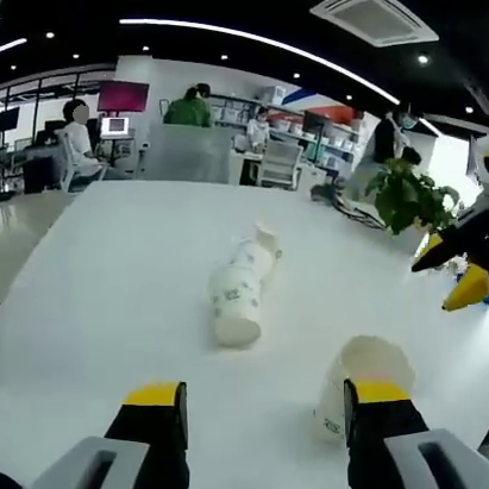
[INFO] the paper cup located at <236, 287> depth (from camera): 30 cm
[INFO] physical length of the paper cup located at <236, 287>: 10 cm
